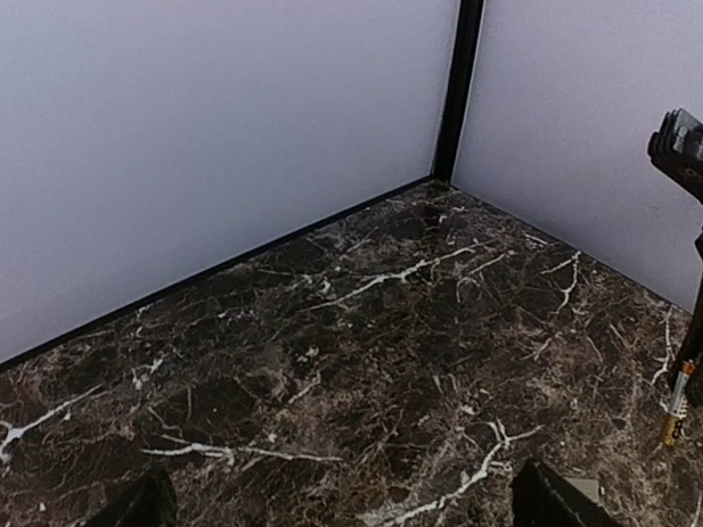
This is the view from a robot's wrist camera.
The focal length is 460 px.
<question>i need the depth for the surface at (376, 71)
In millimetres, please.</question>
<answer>About 632 millimetres.</answer>
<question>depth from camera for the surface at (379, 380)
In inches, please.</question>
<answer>About 17.0 inches.</answer>
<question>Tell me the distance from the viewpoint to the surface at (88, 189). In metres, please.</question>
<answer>About 0.404 metres.</answer>
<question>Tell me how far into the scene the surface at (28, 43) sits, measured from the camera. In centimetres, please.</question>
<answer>About 29.3 centimetres.</answer>
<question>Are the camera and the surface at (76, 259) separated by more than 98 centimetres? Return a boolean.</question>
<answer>False</answer>
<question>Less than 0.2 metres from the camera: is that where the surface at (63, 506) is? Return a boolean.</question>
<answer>False</answer>
